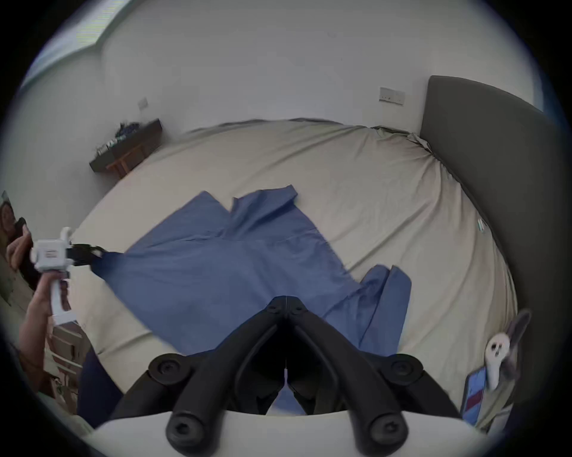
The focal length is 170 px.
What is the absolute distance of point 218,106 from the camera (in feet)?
3.394

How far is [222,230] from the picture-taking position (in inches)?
14.46

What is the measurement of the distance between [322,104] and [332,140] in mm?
475

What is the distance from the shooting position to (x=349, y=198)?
0.417 metres

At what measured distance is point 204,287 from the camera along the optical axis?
0.275 metres

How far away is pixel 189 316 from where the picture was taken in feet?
0.780

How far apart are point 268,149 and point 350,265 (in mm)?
569

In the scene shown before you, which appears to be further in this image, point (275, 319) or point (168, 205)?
point (168, 205)

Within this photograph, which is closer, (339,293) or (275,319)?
(275,319)

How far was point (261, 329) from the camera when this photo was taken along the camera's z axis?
0.074 metres

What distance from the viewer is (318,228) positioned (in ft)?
1.166

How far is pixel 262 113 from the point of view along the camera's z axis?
1045 millimetres

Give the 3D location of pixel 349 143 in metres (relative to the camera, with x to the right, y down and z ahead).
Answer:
(0.294, -0.396, 0.683)

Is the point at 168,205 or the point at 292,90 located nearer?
the point at 168,205

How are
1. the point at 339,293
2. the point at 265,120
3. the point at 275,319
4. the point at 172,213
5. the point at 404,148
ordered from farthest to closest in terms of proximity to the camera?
the point at 265,120, the point at 404,148, the point at 172,213, the point at 339,293, the point at 275,319

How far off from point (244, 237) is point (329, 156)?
443 mm

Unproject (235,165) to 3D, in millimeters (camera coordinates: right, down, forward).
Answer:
(-185, -232, 577)

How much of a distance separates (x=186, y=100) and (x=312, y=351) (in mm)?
1696

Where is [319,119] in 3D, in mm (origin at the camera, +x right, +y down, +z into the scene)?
(233, -761, 1002)

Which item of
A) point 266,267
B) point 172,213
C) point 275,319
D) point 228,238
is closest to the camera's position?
point 275,319

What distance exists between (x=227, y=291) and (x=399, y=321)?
0.296 m

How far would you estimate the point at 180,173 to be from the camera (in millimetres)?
600

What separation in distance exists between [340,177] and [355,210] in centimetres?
14.7
